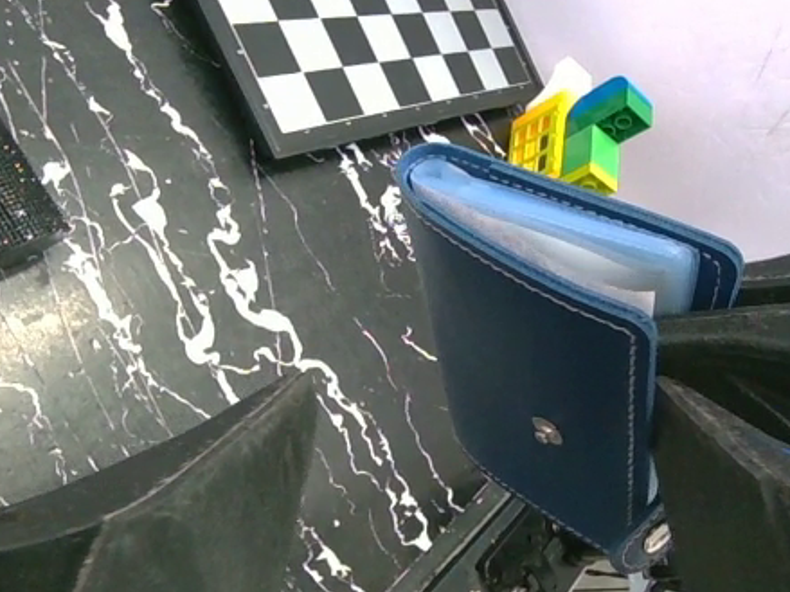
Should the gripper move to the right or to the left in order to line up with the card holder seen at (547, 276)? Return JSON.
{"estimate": "right"}

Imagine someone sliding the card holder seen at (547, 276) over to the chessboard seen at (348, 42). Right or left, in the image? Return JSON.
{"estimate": "left"}

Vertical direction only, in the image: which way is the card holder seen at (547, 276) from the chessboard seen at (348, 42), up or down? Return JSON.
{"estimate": "down"}

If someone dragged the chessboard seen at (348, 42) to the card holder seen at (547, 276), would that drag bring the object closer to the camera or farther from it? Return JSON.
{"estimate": "closer"}

